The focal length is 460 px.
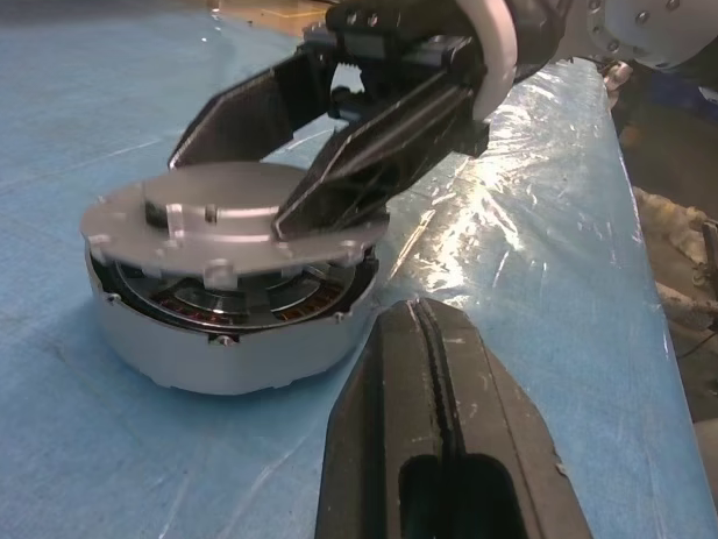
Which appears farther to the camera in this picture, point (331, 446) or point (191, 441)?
point (191, 441)

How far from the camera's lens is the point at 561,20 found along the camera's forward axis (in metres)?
0.172

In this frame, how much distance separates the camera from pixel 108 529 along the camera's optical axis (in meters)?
0.102

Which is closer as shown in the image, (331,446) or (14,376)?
(331,446)

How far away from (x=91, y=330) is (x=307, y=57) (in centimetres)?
12.3

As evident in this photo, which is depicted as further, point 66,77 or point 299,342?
point 66,77

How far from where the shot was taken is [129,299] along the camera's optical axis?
0.386 feet

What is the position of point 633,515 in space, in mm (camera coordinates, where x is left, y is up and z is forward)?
(-78, -70, 128)

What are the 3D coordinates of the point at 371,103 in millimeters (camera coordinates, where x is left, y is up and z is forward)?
(-5, 64, 175)

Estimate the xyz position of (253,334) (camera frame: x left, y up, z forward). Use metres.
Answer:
(0.027, -0.017, 0.116)

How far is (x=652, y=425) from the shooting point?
15.8 centimetres

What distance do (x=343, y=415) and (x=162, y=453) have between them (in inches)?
2.94

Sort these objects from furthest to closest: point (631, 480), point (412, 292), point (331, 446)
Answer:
point (412, 292)
point (631, 480)
point (331, 446)

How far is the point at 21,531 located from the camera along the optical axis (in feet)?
0.325

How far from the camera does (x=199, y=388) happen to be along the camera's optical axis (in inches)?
4.88

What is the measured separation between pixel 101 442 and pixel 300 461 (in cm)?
5.1

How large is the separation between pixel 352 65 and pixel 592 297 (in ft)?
0.498

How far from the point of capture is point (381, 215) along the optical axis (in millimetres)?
139

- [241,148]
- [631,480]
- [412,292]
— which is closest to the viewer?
[631,480]

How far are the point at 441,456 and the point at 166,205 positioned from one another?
93mm

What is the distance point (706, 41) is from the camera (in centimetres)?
19.4

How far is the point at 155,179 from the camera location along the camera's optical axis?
13.9 cm

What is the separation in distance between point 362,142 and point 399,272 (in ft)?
0.296
